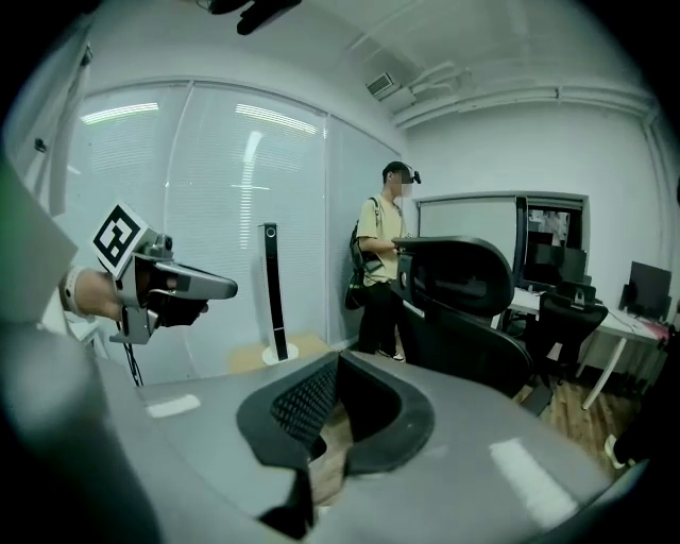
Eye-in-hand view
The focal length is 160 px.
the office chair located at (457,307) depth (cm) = 29
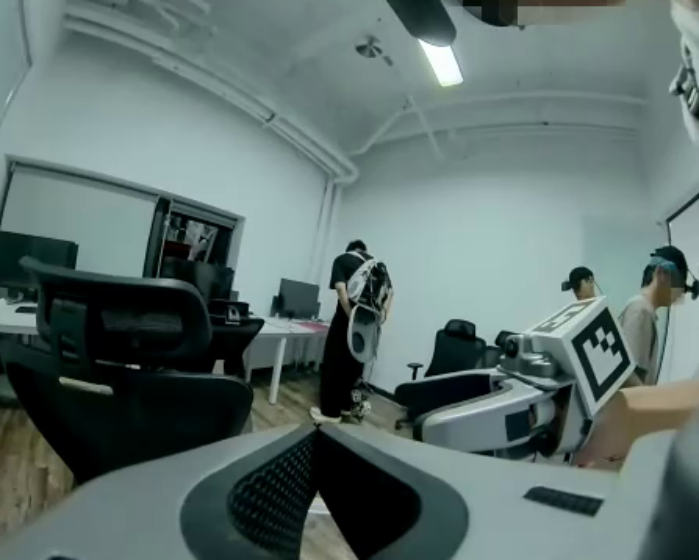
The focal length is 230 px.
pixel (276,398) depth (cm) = 206
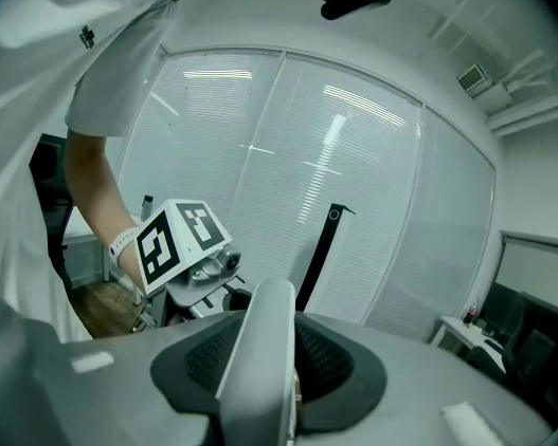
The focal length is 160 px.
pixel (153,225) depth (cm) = 12
